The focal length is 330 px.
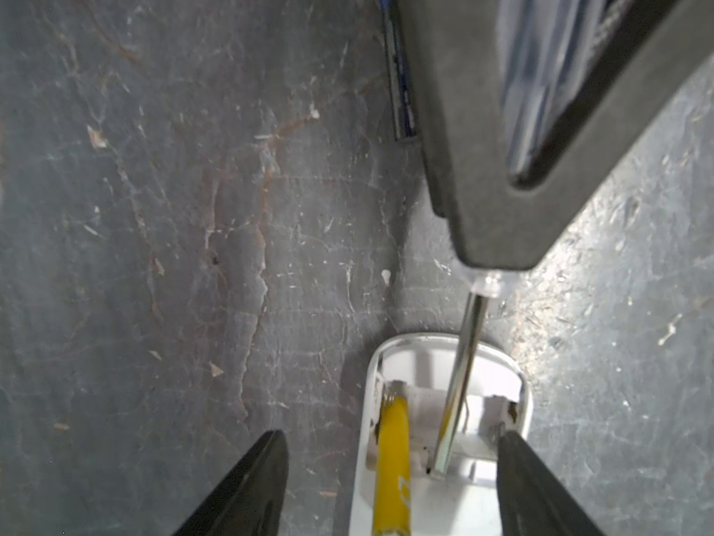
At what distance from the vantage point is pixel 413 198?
112 millimetres

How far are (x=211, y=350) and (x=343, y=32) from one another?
117mm

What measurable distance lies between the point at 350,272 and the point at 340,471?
7.8cm

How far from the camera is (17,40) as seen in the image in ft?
0.404

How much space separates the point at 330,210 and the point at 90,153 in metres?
0.088

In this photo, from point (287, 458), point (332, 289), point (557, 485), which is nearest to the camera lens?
point (557, 485)

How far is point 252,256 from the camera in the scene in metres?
0.124

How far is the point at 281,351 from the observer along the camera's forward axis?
0.424ft

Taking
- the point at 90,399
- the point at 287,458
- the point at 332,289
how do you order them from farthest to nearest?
1. the point at 90,399
2. the point at 332,289
3. the point at 287,458

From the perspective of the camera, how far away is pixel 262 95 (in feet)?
0.374

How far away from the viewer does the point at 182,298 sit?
0.430ft

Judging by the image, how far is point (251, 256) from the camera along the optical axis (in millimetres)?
124

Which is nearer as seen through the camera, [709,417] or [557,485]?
[557,485]

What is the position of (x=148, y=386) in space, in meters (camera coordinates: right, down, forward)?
(-0.083, 0.044, 0.140)

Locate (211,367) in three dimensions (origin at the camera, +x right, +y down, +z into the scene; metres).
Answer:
(-0.056, 0.036, 0.135)

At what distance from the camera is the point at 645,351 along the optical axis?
0.358 ft

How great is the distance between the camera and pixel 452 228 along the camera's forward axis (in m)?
0.056

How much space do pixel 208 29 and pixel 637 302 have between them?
0.172m

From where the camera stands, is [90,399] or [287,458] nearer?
[287,458]

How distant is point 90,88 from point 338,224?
0.096m

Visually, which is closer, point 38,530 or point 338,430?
point 338,430

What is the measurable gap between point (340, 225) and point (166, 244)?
6.6 centimetres

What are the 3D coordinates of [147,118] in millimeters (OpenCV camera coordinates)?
(-72, -49, 121)
